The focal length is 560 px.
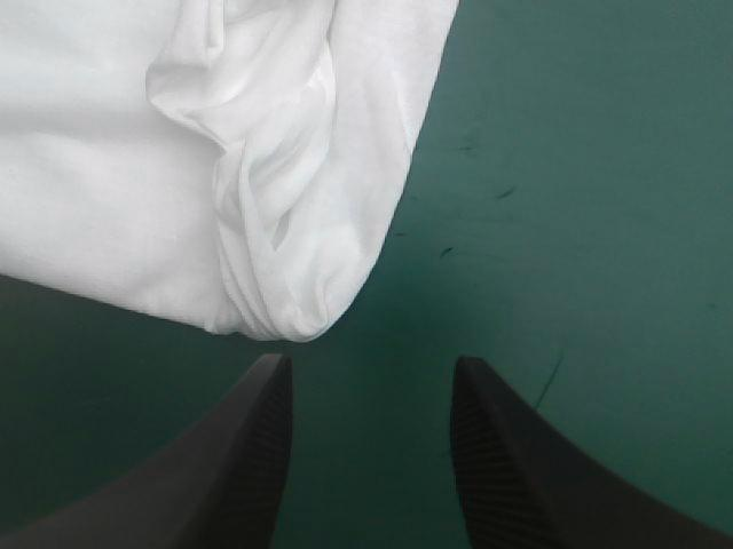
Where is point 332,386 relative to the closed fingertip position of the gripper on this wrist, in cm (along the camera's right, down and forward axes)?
(-1.4, 2.2, 9.9)

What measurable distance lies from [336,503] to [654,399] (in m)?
0.13

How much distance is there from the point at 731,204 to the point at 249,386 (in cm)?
19.9

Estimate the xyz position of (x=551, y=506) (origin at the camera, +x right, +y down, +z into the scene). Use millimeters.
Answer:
(22, 31, 69)

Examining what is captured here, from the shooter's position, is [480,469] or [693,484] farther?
[693,484]

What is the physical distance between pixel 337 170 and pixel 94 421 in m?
0.14

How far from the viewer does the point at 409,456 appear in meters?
0.22

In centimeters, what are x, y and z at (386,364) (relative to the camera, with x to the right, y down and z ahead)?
(0.8, 4.5, 22.0)

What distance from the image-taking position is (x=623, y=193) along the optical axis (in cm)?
21.6

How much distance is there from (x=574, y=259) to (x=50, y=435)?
0.22 m

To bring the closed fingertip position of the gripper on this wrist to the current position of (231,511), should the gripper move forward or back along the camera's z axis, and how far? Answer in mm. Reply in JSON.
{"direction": "back", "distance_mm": 46}

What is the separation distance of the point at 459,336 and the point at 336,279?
5.3cm

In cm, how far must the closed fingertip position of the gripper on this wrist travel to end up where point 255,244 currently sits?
9.8

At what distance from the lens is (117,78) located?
21.8 centimetres

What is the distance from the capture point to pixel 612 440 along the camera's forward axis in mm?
218

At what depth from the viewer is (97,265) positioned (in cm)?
21.7

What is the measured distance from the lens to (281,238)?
0.704 feet

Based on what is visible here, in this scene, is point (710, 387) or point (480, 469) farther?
point (710, 387)

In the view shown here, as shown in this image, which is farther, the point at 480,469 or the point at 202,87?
the point at 202,87

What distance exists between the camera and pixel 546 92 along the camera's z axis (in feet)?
0.71

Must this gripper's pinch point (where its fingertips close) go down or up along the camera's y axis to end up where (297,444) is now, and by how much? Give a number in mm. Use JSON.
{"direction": "down", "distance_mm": 45}

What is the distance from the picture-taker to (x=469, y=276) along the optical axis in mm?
219

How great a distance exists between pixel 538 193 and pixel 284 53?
0.11 metres

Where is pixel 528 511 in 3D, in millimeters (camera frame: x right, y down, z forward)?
(21, 34, 73)

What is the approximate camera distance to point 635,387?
0.712 ft
